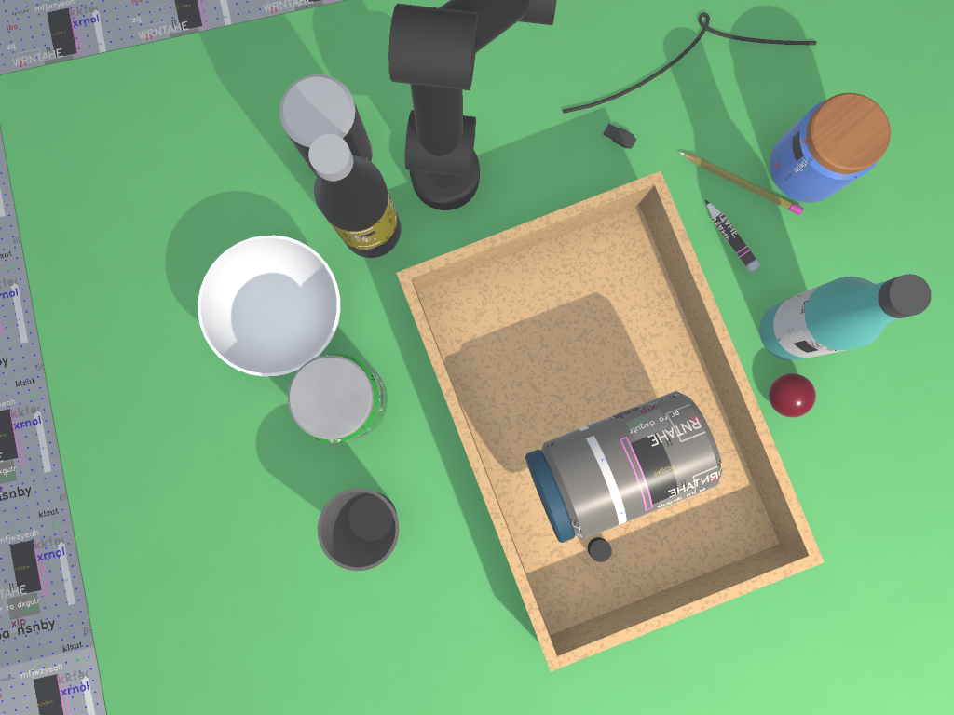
sensor-to-jar at (830, 147) distance	28.7 inches
depth reading for the spot at pixel (296, 101)	28.1 inches
depth at the bowl at (268, 305)	32.3 inches
the USB stick at (620, 136) depth from viewpoint	32.5 inches
the spot at pixel (545, 330) depth	32.2 inches
